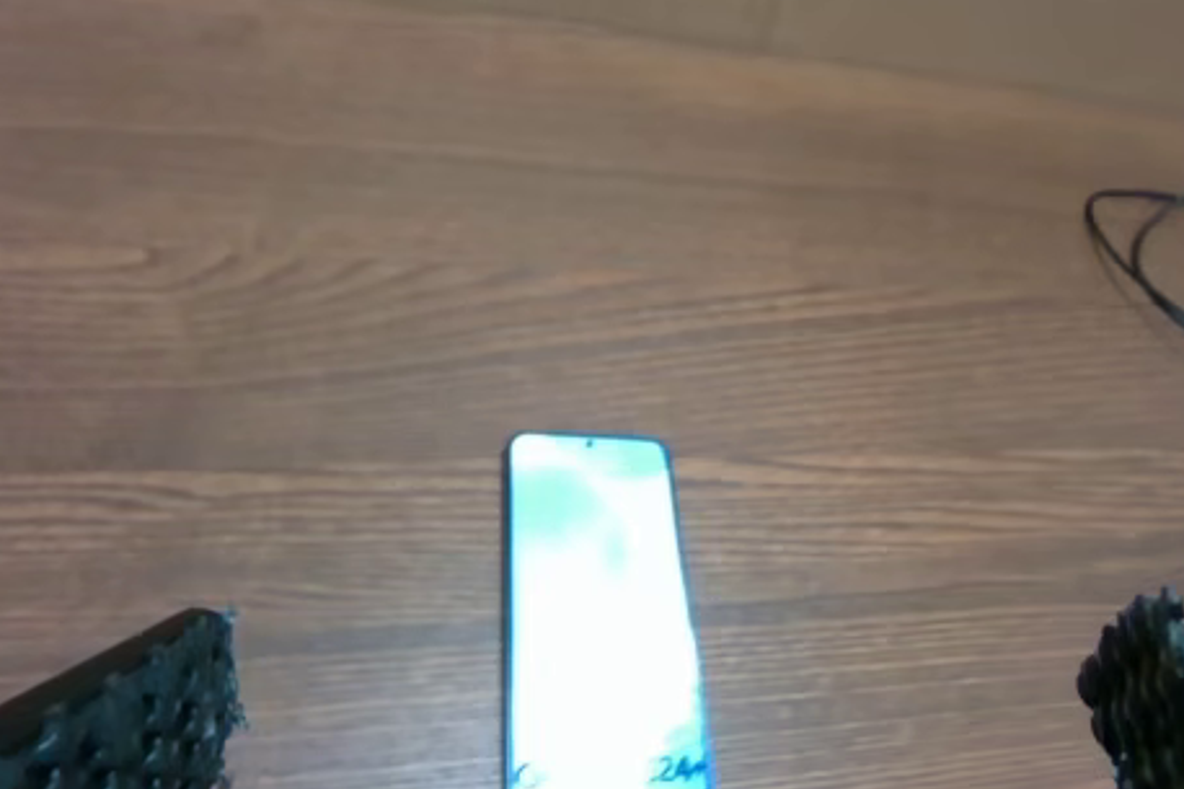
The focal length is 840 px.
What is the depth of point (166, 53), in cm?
48.6
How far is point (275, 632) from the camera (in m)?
0.310
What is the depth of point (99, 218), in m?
0.404
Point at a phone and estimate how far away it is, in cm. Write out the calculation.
Pixel: (606, 707)
Opposite edges: (507, 627), (691, 627)
Apparent span = 691 - 507 = 184 px
True span ≈ 7.5 cm
Depth = focal length · true span / apparent span = 840 · 7.5 / 184 = 34.2 cm
